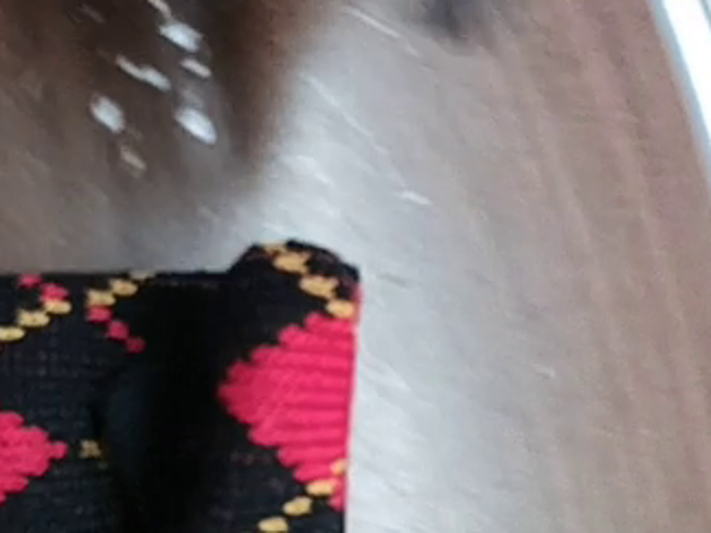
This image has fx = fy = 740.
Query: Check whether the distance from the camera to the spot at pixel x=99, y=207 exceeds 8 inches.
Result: No.
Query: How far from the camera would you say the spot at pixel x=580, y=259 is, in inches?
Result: 5 inches, roughly.
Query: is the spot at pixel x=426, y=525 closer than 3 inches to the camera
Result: No.
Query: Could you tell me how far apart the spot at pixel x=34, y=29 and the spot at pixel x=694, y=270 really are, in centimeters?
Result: Around 13 centimeters.
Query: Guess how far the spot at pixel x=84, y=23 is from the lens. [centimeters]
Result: Roughly 10 centimeters.
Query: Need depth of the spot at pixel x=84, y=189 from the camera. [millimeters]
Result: Maybe 97 millimeters.
